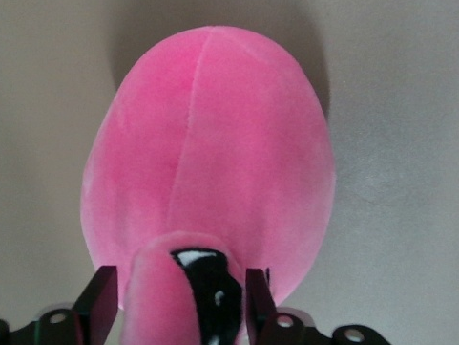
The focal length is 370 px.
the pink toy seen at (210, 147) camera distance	6 in
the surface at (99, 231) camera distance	7 in
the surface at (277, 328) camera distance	5 in
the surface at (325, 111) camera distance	10 in
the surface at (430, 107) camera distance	9 in
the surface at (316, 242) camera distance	8 in
